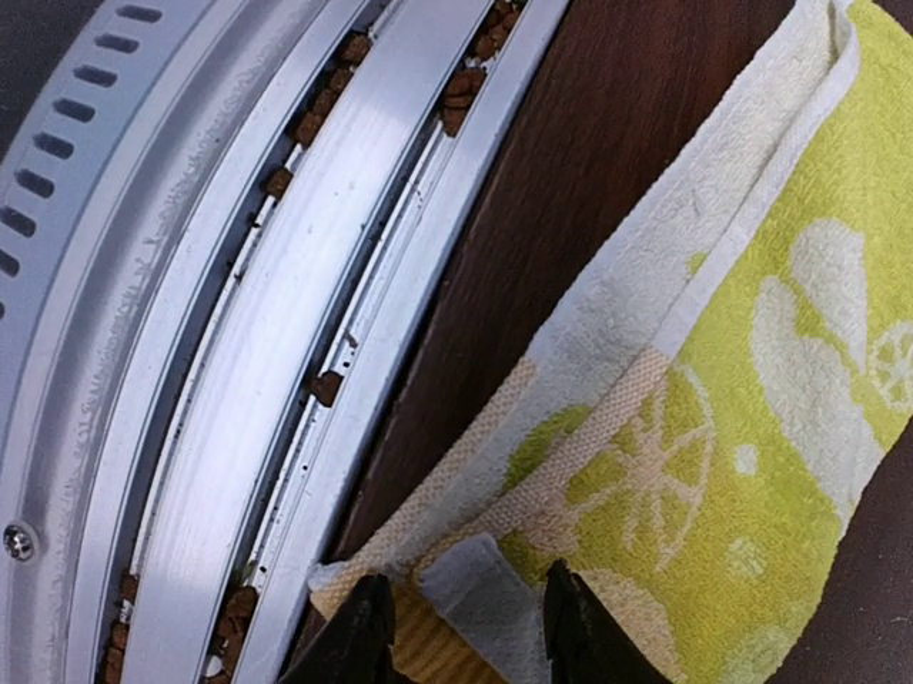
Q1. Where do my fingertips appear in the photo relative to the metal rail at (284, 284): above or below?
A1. below

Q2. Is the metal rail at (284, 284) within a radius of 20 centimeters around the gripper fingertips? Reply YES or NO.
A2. YES

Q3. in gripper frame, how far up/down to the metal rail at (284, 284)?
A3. up by 5.7 centimeters

